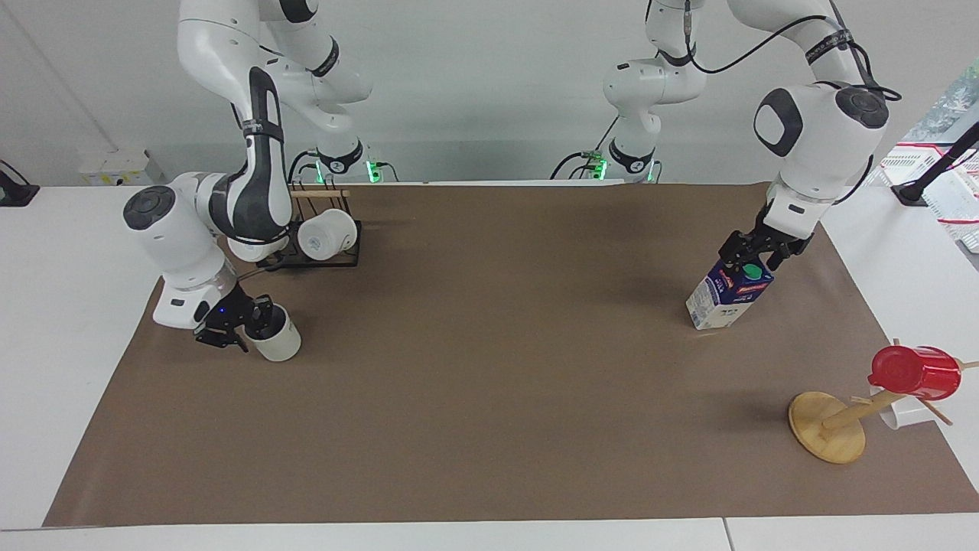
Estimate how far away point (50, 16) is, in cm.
143.4
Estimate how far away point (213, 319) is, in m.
0.76
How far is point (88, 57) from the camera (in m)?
1.54
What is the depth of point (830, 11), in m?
0.72
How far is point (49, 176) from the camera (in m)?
1.91
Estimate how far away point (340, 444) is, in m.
0.85
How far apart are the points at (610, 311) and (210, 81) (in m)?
0.84
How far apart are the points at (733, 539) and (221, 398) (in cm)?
94.4
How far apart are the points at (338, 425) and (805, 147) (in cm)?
88.3
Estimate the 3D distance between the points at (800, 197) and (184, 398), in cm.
111.3
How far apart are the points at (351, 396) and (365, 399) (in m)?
0.03
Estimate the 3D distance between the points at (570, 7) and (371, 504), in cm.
148.8
